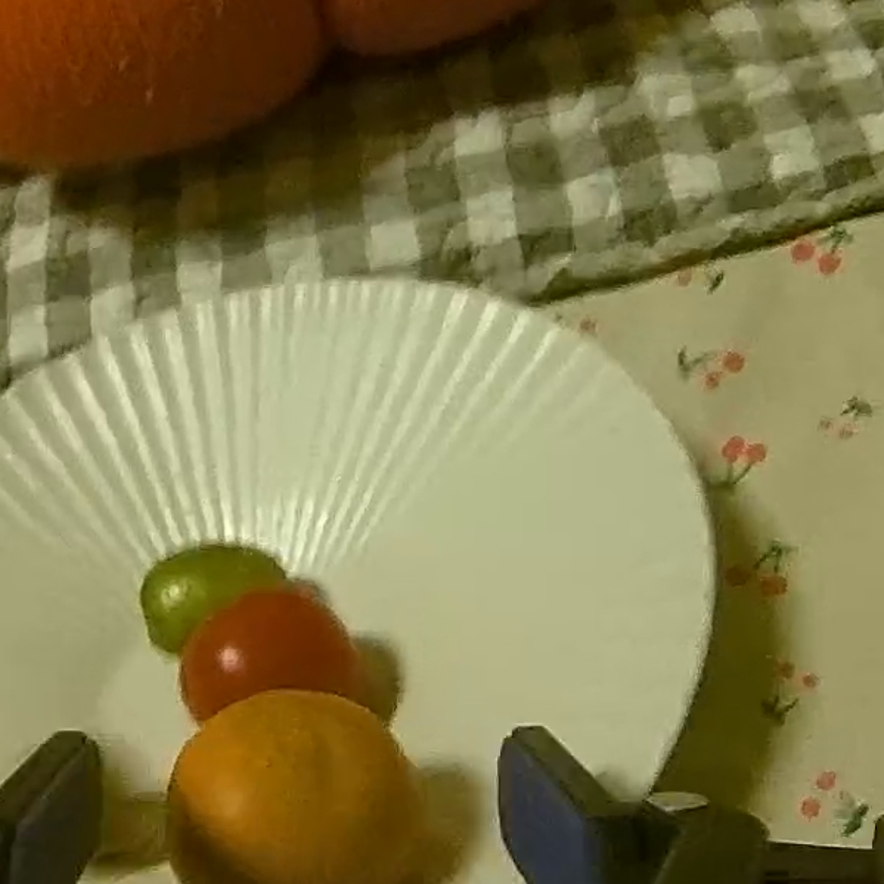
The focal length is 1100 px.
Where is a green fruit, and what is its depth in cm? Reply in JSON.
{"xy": [205, 577], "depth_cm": 24.6}
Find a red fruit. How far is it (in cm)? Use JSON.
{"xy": [270, 638], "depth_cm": 22.0}
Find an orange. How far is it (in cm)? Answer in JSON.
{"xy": [295, 805], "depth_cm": 13.4}
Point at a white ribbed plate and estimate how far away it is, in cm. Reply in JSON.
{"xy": [492, 503], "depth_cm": 24.3}
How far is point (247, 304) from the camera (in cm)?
30.0
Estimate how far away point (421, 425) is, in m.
0.26
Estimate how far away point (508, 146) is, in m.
0.32
